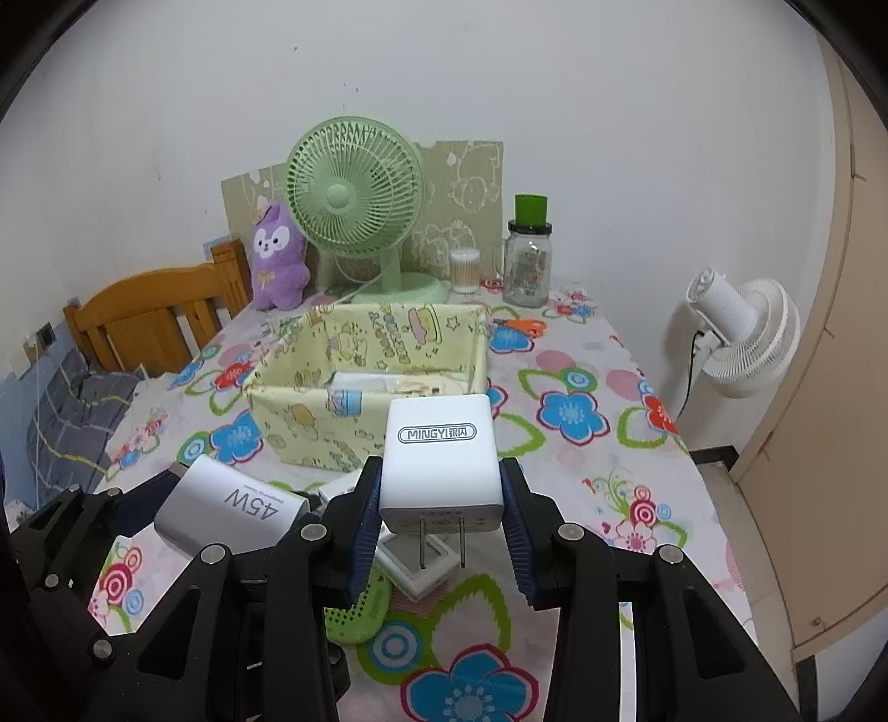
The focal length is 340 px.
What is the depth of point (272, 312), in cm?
61.9
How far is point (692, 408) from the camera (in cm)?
91.9
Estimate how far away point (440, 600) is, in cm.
20.8
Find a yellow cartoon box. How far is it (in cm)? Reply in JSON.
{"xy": [319, 394], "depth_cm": 24.2}
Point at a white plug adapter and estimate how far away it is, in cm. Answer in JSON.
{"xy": [442, 485], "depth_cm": 10.3}
